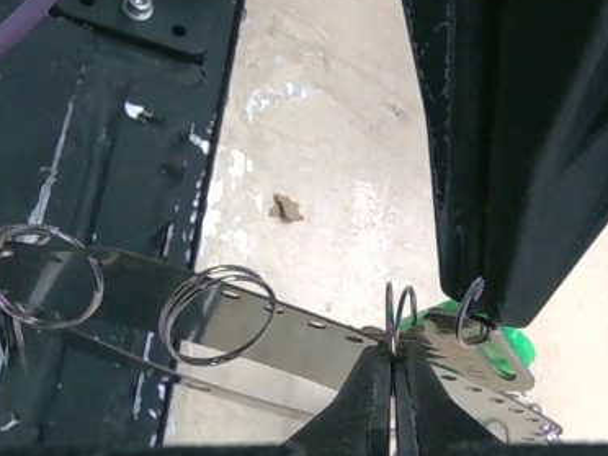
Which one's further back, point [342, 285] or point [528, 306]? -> point [342, 285]
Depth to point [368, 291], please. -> 13.5 inches
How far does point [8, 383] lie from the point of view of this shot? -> 10.8 inches
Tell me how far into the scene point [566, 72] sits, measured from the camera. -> 3.3 inches
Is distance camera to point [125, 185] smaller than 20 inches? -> yes
